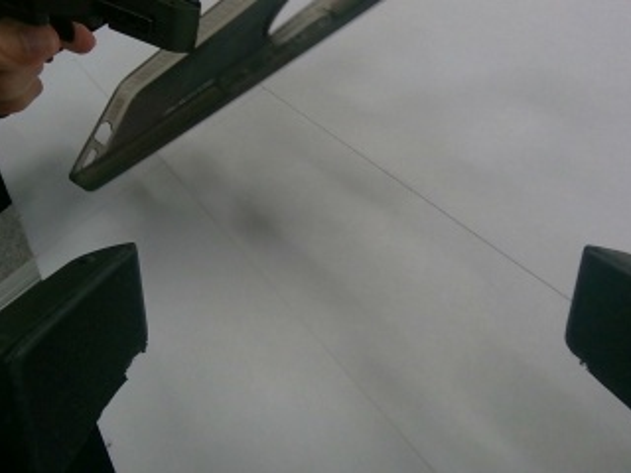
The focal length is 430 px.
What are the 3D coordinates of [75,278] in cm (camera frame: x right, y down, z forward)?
(-4.0, 0.7, 7.2)

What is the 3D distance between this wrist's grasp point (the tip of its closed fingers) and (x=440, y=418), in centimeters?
10.1

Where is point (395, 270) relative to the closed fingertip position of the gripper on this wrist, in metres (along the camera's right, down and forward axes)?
(0.031, 0.011, 0.102)

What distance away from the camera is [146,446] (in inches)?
7.87

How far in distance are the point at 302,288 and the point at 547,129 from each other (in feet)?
0.528

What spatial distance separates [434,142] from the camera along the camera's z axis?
0.252 metres

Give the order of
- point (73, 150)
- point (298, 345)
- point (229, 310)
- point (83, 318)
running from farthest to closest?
point (73, 150) → point (229, 310) → point (298, 345) → point (83, 318)

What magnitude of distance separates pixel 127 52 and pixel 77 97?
0.216 ft

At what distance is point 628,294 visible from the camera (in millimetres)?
77

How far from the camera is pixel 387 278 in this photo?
8.38 inches

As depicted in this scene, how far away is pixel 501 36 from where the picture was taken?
28.6 cm

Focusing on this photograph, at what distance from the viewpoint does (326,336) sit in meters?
0.205

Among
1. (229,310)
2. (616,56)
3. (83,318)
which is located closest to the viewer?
(83,318)

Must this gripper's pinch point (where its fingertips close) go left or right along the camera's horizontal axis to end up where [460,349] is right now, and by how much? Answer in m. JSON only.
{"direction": "right", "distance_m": 0.054}

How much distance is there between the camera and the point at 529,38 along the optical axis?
27.8 cm

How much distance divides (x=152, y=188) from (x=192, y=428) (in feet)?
0.548

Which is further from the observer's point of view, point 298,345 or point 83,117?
point 83,117

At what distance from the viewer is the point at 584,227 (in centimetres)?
20.0

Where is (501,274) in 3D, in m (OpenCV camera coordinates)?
(0.087, 0.018, 0.199)

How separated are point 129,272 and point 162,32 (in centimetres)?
15.9

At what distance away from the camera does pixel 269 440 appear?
7.35 inches

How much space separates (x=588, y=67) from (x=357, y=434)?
0.244 metres

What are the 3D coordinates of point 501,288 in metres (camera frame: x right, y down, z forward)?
(0.085, 0.024, 0.195)

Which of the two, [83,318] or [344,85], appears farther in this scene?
[344,85]

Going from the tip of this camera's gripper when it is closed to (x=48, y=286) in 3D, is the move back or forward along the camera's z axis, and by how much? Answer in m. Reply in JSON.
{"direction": "back", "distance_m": 0.043}

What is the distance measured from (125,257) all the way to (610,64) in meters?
0.288

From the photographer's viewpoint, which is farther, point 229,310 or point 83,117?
point 83,117
